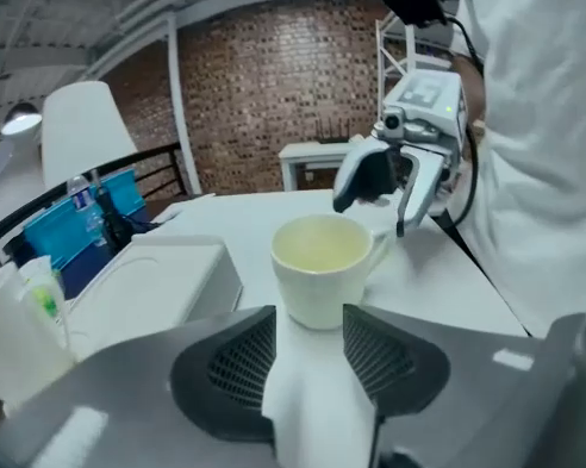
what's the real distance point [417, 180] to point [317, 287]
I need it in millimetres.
Around 127 mm.

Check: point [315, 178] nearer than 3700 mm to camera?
yep

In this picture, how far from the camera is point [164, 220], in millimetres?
Roughly 428 mm from the viewpoint.

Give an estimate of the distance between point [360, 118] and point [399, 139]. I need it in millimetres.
It comes to 1818 mm.

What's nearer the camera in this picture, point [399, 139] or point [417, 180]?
Point [417, 180] is nearer.

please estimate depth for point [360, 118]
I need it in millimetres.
Estimated at 1532 mm.

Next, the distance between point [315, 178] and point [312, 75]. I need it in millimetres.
Straight line: 1047 mm.

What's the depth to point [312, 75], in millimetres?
Somewhere near 1358 mm.

